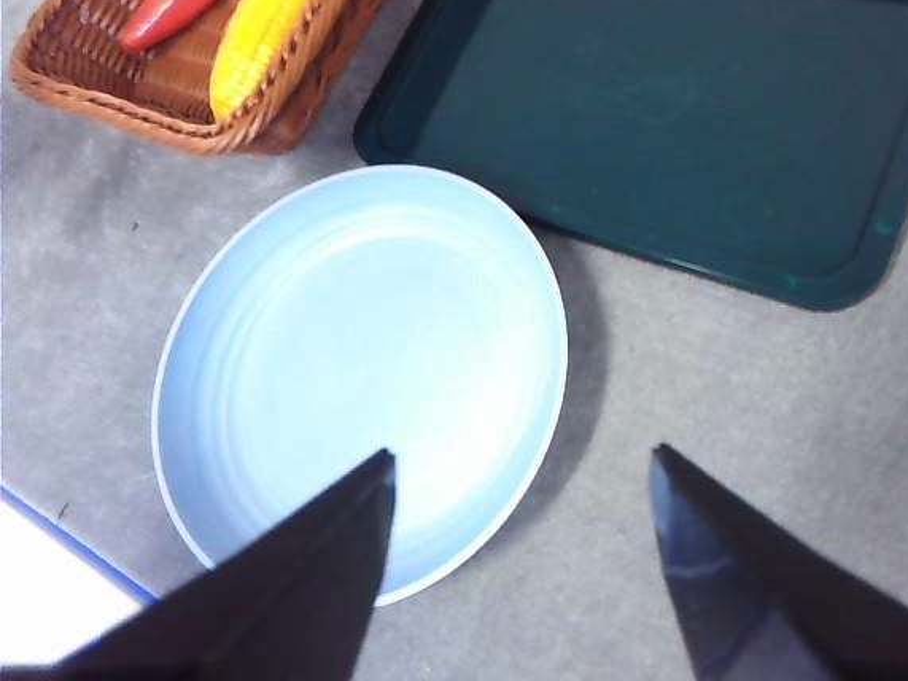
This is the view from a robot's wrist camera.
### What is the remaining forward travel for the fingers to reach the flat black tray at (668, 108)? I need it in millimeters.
~239 millimeters.

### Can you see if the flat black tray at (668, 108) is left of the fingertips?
No.

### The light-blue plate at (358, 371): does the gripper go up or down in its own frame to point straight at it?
Down.

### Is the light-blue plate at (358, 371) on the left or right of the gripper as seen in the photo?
Left.

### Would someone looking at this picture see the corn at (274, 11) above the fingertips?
Yes.

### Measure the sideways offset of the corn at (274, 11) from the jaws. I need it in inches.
Left 4.8 inches.

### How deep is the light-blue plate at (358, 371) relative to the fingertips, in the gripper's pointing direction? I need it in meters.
~0.197 meters.

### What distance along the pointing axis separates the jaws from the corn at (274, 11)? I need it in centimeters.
~27.4 centimeters.

